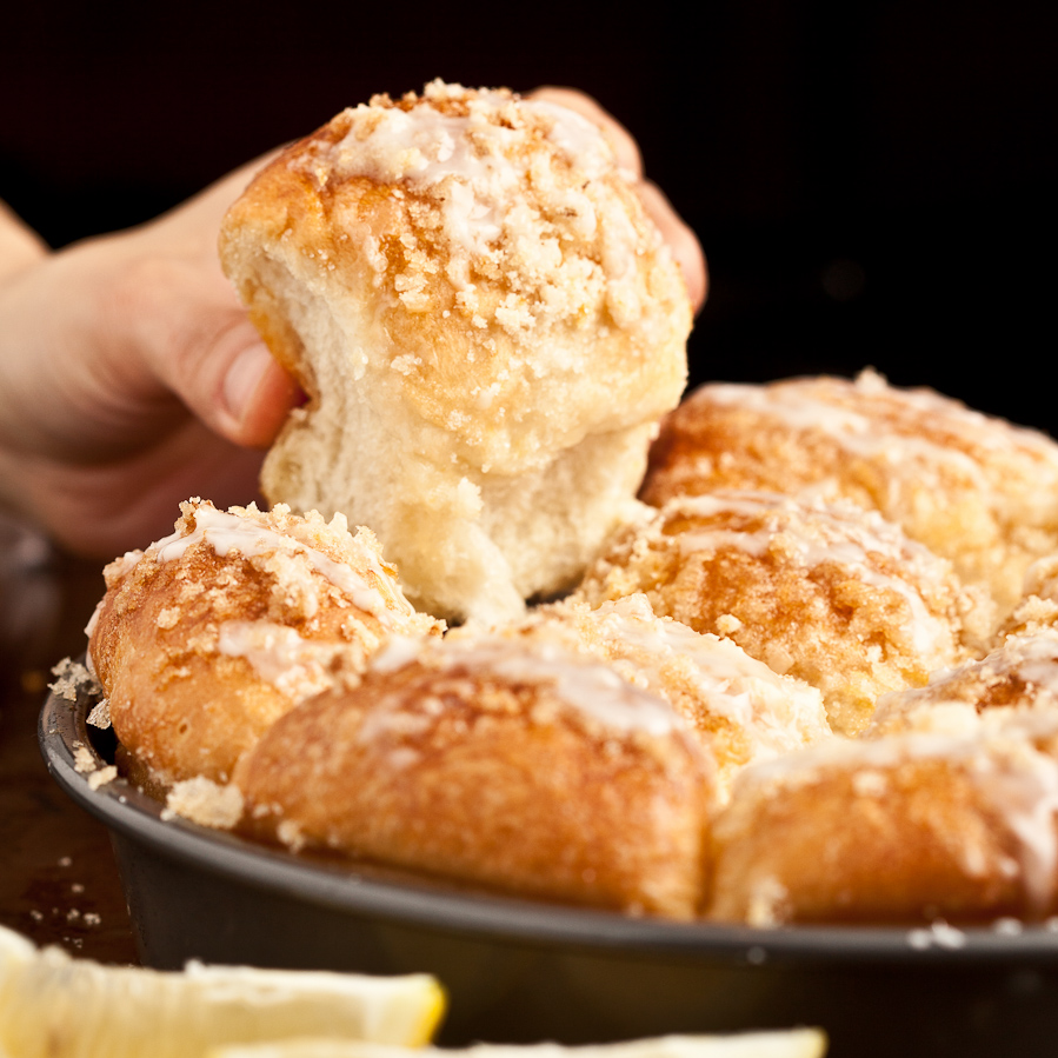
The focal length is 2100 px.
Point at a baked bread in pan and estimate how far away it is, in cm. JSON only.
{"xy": [494, 777], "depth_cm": 26.6}
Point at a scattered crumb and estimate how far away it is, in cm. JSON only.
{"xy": [205, 803], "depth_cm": 28.7}
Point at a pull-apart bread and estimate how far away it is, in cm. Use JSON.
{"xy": [461, 335], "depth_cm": 34.7}
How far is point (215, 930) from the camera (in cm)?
28.2
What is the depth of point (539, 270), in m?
0.349
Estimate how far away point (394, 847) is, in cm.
26.8
